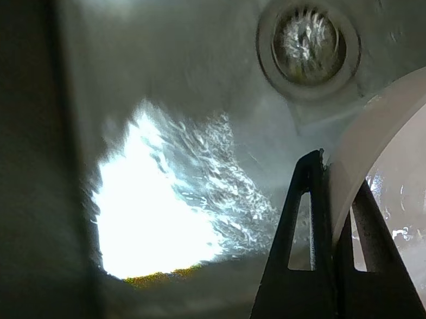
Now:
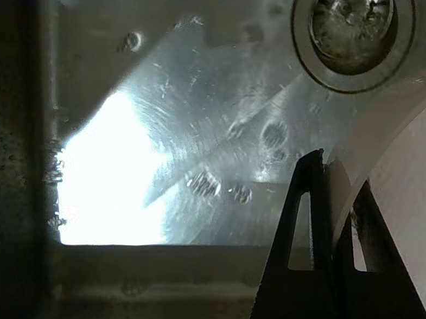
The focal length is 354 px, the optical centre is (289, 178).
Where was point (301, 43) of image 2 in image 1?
[268, 68]
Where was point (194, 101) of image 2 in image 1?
[193, 133]
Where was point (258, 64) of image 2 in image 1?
[238, 92]
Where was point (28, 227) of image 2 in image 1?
[79, 258]
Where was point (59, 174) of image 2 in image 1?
[97, 214]
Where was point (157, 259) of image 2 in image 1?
[188, 274]
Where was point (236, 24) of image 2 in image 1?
[214, 65]
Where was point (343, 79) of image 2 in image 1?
[312, 89]
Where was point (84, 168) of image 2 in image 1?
[116, 205]
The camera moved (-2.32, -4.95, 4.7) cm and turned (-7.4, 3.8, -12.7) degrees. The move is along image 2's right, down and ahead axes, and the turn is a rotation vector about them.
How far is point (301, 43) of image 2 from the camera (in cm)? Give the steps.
Match in image 1: (268, 68)
Lens distortion: small
Without the rotation = (268, 68) rotated by (7.4, -3.8, 12.7) degrees = (274, 11)
Parallax in y = 11 − 43 = -32 px
Pixels from centre = 11 − 178 = -167 px
Depth = (focal length × move down − pixels from centre × move ahead) / parallax = (354 × (-4.95) − (-167) × 4.7) / (-32) = (-1752.3 − (-784.9)) / (-32) = -967.4 / (-32) = 30.2 cm
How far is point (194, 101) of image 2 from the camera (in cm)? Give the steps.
Match in image 1: (193, 133)
Lens distortion: small
Without the rotation = (193, 133) rotated by (7.4, -3.8, 12.7) degrees = (182, 61)
Parallax in y = 61 − 101 = -40 px
Pixels from centre = 61 − 178 = -117 px
Depth = (focal length × move down − pixels from centre × move ahead) / parallax = (354 × (-4.95) − (-117) × 4.7) / (-40) = (-1752.3 − (-549.9)) / (-40) = -1202.4 / (-40) = 30.1 cm
